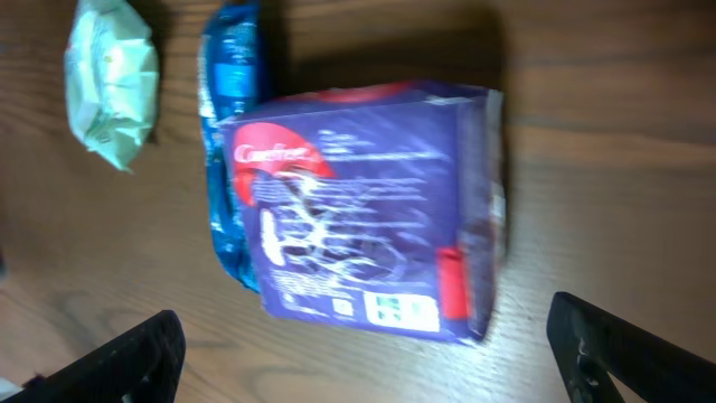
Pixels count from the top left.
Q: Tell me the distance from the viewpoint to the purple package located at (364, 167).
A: 156 mm
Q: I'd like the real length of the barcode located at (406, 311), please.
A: 35 mm
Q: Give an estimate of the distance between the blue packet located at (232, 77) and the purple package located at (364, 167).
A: 98 mm
